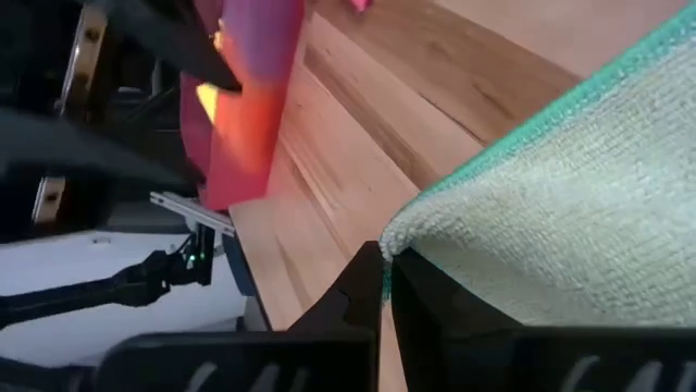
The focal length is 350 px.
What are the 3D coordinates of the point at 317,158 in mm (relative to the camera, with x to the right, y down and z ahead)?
(-32, -34, 310)

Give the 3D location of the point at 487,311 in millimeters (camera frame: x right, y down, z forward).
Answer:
(24, 21, 64)

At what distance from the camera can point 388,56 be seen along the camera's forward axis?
0.219 metres

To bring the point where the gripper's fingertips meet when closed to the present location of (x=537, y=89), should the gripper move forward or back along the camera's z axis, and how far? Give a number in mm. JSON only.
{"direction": "forward", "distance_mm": 33}

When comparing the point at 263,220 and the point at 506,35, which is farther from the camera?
the point at 263,220

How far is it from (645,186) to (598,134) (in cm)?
2.1

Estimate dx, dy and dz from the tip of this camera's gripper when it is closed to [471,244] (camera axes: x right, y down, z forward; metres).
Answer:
(0.029, -0.003, 0.009)

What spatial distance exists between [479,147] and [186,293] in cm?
334.4

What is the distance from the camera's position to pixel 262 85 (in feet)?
1.102

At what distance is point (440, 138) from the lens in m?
0.188

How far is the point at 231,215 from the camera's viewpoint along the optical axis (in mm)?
579

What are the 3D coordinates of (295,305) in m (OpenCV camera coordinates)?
(-0.063, 0.117, 0.380)

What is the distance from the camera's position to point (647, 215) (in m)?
0.109

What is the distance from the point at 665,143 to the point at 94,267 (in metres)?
3.086

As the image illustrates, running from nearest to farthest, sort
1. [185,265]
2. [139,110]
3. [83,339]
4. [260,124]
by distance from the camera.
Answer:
[260,124] < [139,110] < [185,265] < [83,339]

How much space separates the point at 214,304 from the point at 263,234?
3.164 m

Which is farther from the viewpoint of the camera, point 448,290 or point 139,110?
point 139,110

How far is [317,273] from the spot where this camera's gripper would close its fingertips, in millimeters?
231

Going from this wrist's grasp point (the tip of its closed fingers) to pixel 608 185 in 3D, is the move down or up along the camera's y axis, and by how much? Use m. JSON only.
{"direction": "up", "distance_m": 0.022}

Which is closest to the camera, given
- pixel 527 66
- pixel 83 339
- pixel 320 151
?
pixel 527 66

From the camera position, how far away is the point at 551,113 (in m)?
0.120

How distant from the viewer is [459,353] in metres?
0.051

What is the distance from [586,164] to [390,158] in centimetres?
12.2

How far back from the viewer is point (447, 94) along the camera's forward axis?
0.182m

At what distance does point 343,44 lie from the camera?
10.22 inches

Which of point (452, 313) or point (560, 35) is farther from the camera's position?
point (560, 35)

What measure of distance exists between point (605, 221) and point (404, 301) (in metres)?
0.079
